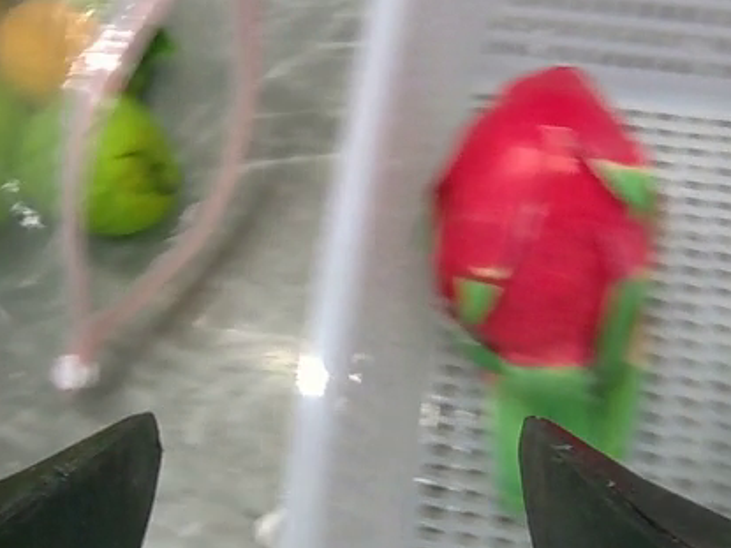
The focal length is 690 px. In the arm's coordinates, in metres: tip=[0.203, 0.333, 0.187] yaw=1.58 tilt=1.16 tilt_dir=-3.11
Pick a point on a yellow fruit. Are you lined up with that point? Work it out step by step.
Yellow fruit: at (36, 69)
Going straight down, the gripper lands at: (373, 488)
Gap right in the image ≈ -0.164 m
Gap up in the image ≈ 0.202 m
Image right, in the arm's axes = (cos(yaw), sin(yaw)) = (cos(1.58), sin(1.58)) = (-0.009, 1.000)
Image up, in the arm's axes = (-sin(yaw), cos(yaw)) = (-1.000, -0.009)
Move = gap right · image right + gap up · image up = -0.164 · (-0.009, 1.000) + 0.202 · (-1.000, -0.009) = (-0.201, -0.166) m
Target = tip + move = (0.203, 0.333) + (-0.201, -0.166) = (0.002, 0.167) m
Length of the move = √((-0.201)² + (-0.166)²) = 0.261 m
Lined up (within 0.02 m)? 0.261 ≥ 0.02, so no
